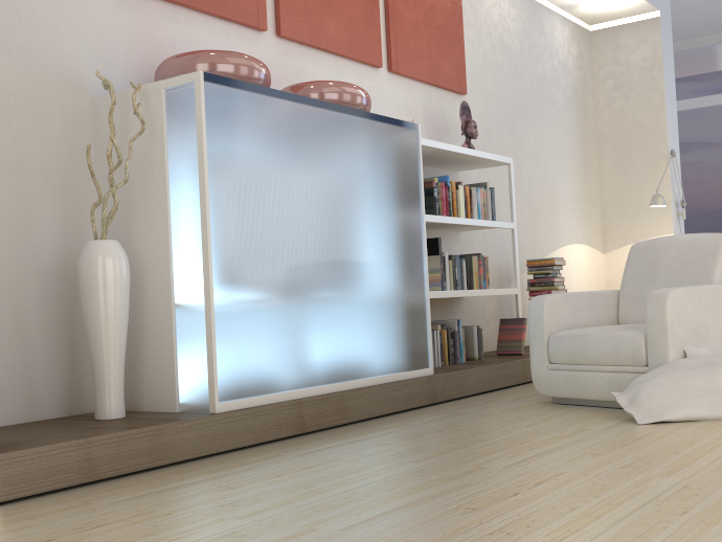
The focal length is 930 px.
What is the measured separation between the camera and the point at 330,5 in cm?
564

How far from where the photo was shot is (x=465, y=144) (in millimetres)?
6451

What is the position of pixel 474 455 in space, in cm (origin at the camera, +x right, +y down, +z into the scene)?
(41, 67, 336)

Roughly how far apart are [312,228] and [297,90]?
33.6 inches

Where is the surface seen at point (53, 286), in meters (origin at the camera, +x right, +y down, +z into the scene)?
(-1.30, 0.06, 4.00)

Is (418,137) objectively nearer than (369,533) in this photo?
No

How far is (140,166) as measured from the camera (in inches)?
159

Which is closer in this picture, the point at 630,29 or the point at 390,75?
the point at 390,75

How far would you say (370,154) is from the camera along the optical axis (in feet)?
15.6

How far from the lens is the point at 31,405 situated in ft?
12.7

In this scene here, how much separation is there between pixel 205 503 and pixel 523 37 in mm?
6064

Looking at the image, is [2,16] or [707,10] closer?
[2,16]

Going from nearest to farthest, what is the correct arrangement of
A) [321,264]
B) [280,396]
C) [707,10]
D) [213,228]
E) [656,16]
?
[213,228], [280,396], [321,264], [656,16], [707,10]

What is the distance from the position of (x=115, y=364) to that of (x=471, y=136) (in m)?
3.47

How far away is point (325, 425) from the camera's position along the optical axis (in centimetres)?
429

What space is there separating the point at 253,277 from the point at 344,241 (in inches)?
26.9

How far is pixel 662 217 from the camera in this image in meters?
8.74

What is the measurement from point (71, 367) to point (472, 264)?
2.92m

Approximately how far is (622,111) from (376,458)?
6499mm

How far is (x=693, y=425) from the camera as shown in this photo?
377 centimetres

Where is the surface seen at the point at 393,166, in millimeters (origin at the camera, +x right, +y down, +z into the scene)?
(177, -553, 4931)

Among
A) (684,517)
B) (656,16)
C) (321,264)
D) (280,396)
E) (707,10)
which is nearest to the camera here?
(684,517)

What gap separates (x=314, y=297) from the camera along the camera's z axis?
4325 mm
